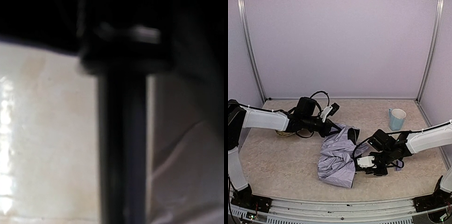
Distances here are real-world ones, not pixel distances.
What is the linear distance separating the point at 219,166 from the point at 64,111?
7.0 cm

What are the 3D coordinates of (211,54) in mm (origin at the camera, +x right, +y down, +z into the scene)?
(38, -22, 86)

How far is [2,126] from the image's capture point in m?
0.090

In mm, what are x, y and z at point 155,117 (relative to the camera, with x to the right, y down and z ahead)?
(17, 2, 94)

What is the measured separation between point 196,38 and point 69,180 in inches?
2.91

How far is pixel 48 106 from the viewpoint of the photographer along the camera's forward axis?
0.091 metres

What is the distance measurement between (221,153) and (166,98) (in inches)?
1.38

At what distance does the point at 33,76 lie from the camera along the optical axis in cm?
9.0

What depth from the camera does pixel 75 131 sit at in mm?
92

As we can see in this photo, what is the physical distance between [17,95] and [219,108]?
81mm

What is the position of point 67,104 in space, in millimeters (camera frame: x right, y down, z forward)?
(-17, -3, 91)

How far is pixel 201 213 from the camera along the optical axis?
97 millimetres

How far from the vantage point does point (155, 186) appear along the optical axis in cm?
9.5

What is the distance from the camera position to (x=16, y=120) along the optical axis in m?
0.090

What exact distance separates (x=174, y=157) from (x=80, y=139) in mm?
39

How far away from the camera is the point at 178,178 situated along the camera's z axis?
0.096 m

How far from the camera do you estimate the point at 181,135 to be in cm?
9.5

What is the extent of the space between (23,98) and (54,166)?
29 millimetres
